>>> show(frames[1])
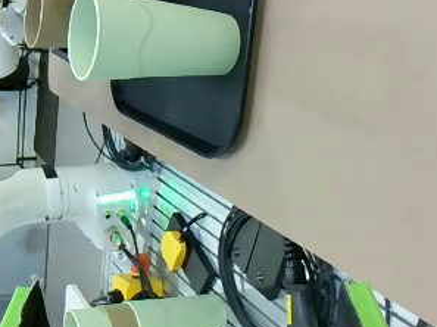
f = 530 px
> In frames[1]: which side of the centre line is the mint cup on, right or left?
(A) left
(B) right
A
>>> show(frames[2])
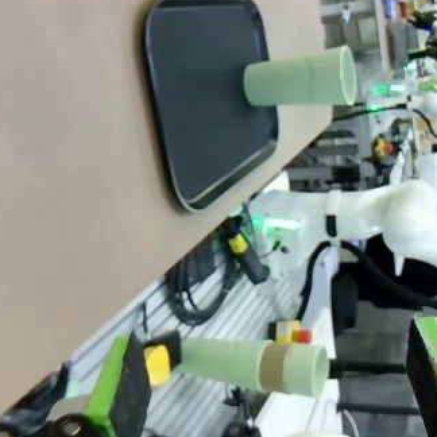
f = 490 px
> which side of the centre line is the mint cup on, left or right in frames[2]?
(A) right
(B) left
A
